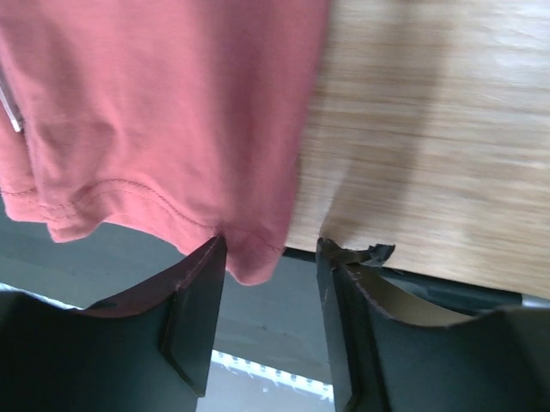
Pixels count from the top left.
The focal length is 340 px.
1. What's the camera's distance to the spot at column 174, row 217? Round it. Say it as you would aloud.
Fifteen centimetres.
2. Tell me how far into the scene the spot at column 164, row 311 sits, measured from the camera. Round it. Say it as you would aloud.
Seven centimetres.
3. Of the spot at column 333, row 86 and the spot at column 174, row 127, which one is farther from the camera?
The spot at column 174, row 127.
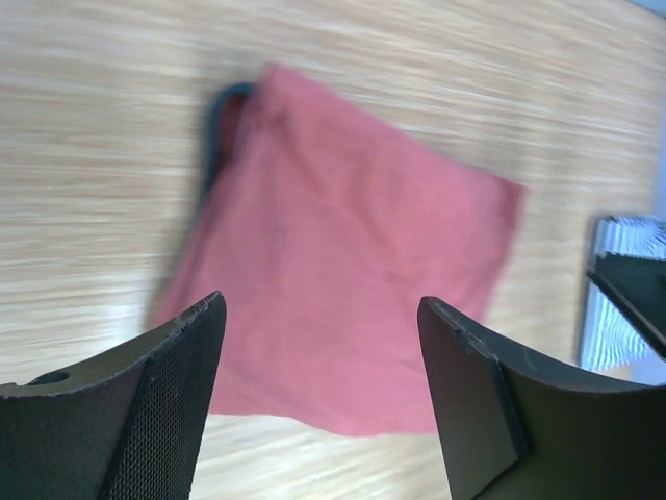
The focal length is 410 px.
4. What's the camera's distance to the spot at column 416, row 350? Round it. Say it as you would aloud.
Thirty-seven centimetres.
5. Tell me how far into the scene the spot at column 551, row 311 sits, measured from the camera. Round it. Say it as you would aloud.
Forty-seven centimetres.
6. Of the spot at column 524, row 376 and the spot at column 615, row 264, which one is farther from the camera?
The spot at column 615, row 264.
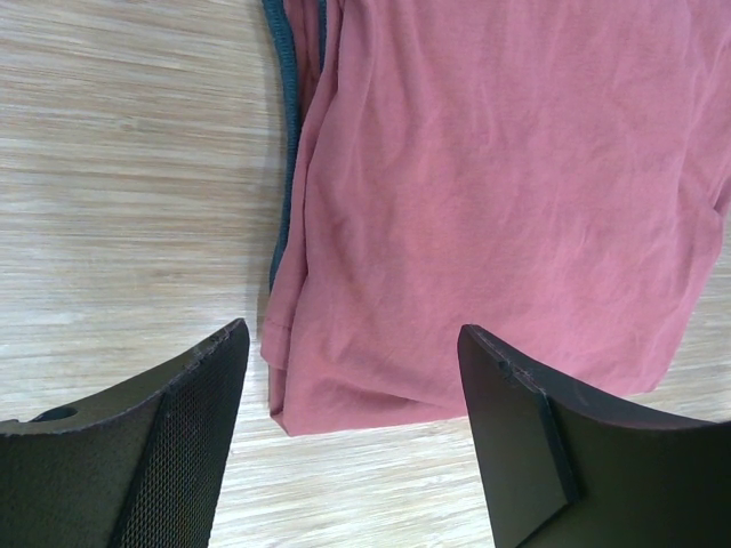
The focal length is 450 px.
7. What's the camera's distance to the spot at column 668, row 329? Round it. Say it as you would aloud.
Twenty-nine centimetres.
8. Tell me how far into the scene the spot at column 380, row 104 sits, measured from the camera. Round it. Say it as you would aloud.
Nineteen centimetres.
9. Of the spot at column 573, row 490 and the spot at column 507, row 328, which one is farther from the camera?
The spot at column 507, row 328.
